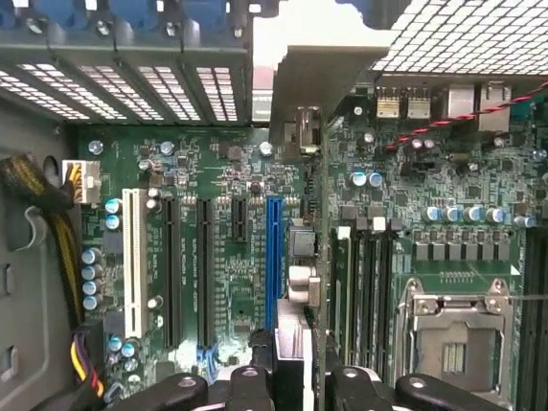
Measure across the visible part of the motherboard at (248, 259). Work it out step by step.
Actual size ≈ 26.7 cm
Edges: (84, 261), (524, 256)
Size in the image = √((524 − 84)² + (261 − 256)²) = 440 px
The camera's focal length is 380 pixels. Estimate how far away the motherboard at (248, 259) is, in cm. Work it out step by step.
Depth = focal length × actual size / size in the image = 380 × 26.7 / 440 = 23.1 cm
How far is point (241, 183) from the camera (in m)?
0.224
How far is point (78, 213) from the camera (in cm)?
21.7
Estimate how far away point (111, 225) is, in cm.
21.4
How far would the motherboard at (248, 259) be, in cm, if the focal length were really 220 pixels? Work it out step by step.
Depth = focal length × actual size / size in the image = 220 × 26.7 / 440 = 13.3 cm
